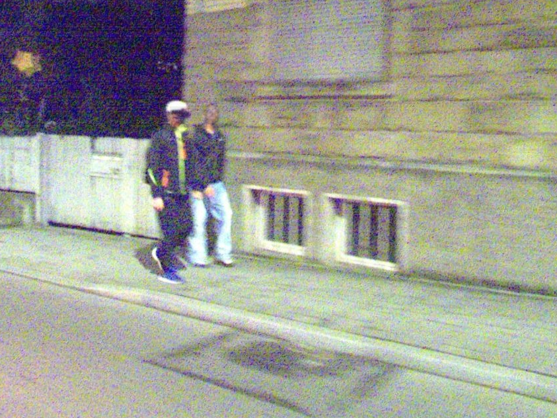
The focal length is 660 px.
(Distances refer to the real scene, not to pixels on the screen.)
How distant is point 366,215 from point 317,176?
0.70 meters

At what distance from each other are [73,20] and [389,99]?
18.2 metres

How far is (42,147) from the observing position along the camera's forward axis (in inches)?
430

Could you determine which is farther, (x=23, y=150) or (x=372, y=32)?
(x=23, y=150)

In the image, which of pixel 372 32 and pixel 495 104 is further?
pixel 372 32

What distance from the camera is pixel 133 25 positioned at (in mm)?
21571

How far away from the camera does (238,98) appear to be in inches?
319

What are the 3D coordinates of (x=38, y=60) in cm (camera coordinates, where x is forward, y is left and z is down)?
(1568, 590, -354)

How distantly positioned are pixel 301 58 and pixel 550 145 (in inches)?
121

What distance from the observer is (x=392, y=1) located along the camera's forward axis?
6.72m

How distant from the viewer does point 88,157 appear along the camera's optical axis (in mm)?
10219

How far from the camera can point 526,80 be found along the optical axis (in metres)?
5.97

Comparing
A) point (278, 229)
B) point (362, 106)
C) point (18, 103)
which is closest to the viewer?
point (362, 106)

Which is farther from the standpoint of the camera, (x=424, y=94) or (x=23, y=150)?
(x=23, y=150)

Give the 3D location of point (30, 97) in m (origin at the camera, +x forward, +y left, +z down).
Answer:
(15.55, 6.01, -2.62)

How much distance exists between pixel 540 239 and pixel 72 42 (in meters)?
18.5

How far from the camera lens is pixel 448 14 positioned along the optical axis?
6.39 m

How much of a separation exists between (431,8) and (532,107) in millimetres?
1378

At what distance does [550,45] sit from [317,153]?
266cm

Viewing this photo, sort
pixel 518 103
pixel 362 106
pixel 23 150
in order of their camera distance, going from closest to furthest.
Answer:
pixel 518 103
pixel 362 106
pixel 23 150

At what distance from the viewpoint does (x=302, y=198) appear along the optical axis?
7.84 m

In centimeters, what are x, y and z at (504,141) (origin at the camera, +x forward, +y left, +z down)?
(618, -209, -62)

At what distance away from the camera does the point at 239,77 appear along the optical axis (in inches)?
319
